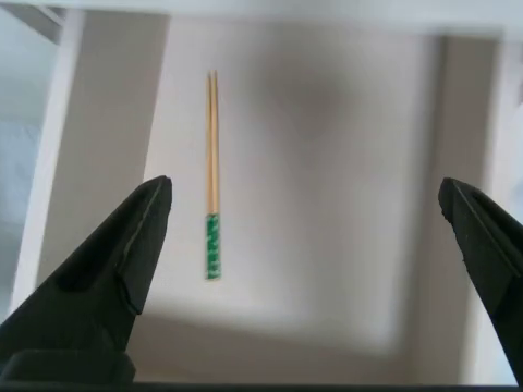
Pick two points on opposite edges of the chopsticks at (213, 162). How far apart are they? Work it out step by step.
Actual span: about 23.7 cm
Edges: (213, 71), (213, 279)
Apparent span = 279 - 71 = 208 px
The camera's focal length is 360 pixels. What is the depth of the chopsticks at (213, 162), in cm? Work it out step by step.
Distance = focal length * actual span / apparent span = 360 * 23.7 / 208 = 41.0 cm
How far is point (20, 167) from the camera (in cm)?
82.9
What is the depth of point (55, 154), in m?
0.273
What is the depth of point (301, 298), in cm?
38.7
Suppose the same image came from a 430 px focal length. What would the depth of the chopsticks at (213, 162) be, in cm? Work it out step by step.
Distance = focal length * actual span / apparent span = 430 * 23.7 / 208 = 49.0 cm
